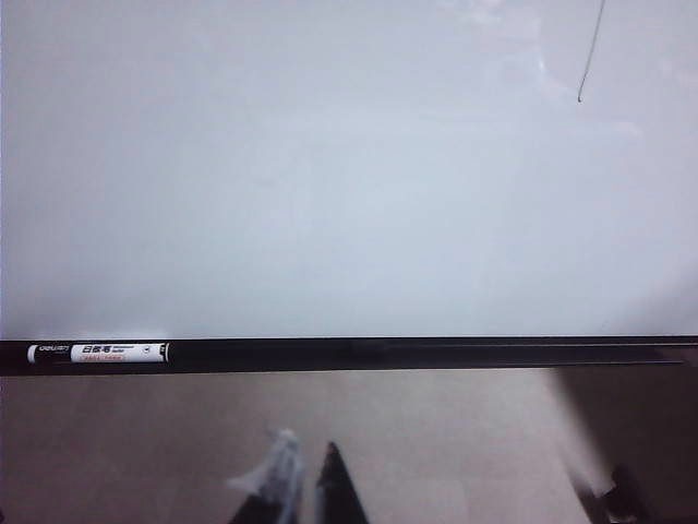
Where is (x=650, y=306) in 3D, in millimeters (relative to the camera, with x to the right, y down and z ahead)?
(275, 40, 469)

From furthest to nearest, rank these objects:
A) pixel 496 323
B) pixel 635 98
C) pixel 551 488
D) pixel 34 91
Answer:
pixel 496 323 > pixel 551 488 > pixel 635 98 > pixel 34 91

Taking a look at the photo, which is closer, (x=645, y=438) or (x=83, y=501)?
(x=83, y=501)

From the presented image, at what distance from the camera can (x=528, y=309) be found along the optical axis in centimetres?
45.5

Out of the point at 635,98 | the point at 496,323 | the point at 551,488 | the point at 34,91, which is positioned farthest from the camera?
the point at 496,323

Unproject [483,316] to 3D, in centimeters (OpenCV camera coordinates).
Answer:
(11.5, 4.8, 45.2)

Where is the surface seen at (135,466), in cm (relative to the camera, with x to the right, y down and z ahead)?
(-17.7, 16.2, 39.7)

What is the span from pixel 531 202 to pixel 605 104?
0.086 metres

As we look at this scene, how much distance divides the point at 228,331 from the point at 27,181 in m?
0.187

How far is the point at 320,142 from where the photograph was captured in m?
0.360

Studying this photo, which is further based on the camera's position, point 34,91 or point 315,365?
point 315,365

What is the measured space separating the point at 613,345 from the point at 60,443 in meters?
0.502

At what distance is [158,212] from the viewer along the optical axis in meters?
0.375

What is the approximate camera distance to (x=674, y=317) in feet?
1.572

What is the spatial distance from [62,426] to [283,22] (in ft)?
1.206

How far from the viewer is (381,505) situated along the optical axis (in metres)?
0.388

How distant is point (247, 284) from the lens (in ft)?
1.353

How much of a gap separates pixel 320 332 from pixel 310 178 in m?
0.144

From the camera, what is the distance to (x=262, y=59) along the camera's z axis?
329 mm

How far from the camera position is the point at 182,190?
1.209 ft

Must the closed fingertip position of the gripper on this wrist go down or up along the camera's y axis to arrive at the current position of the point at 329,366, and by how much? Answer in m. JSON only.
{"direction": "down", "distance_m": 0.052}

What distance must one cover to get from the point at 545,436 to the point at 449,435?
0.274 ft

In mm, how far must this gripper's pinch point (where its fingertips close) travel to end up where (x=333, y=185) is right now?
298

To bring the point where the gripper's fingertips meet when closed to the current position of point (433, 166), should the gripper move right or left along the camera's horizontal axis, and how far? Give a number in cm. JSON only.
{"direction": "right", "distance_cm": 6.6}

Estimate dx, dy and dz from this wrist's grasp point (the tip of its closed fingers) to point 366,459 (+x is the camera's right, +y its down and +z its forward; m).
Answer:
(0.017, 0.125, 0.318)

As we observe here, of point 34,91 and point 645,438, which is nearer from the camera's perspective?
point 34,91

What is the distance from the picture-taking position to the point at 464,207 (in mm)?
393
